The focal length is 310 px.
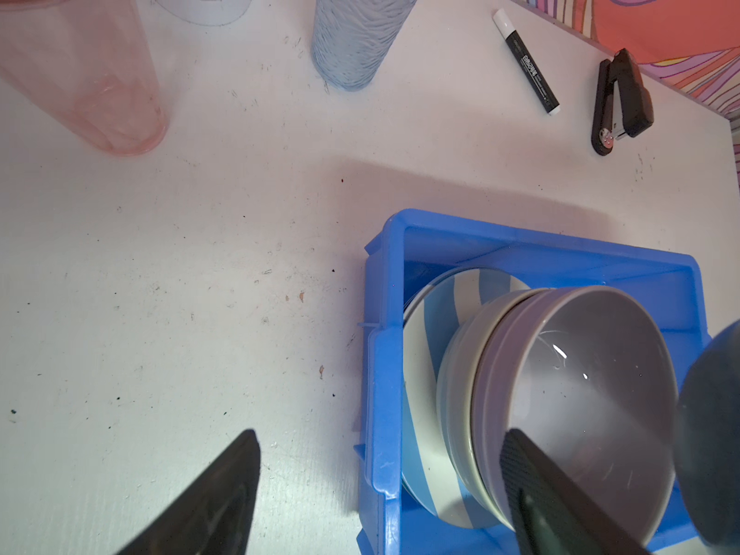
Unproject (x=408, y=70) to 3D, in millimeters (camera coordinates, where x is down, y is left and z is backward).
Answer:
(-218, -44, -344)

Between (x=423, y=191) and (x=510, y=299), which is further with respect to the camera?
(x=423, y=191)

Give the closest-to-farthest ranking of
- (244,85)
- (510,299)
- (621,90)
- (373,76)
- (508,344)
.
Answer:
(508,344) < (510,299) < (244,85) < (373,76) < (621,90)

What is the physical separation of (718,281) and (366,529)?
2.222 ft

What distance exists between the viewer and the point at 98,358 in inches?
8.98

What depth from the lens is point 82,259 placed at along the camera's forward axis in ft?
0.76

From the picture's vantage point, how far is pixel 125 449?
0.23 metres

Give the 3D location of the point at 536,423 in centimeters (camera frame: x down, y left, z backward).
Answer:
(10.4, -12.7, -23.4)

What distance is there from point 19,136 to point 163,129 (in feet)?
0.29

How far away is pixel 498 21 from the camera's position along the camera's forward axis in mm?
391

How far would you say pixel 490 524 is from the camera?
25.6 cm

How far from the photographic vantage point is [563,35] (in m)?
0.44

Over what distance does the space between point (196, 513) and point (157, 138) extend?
0.899ft

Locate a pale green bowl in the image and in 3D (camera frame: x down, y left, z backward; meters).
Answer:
(457,399), at (0.071, -0.055, -0.194)

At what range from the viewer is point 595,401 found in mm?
233

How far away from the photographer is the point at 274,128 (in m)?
0.29

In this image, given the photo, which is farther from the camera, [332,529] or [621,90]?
[621,90]

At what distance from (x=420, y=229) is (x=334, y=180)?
12.1 centimetres
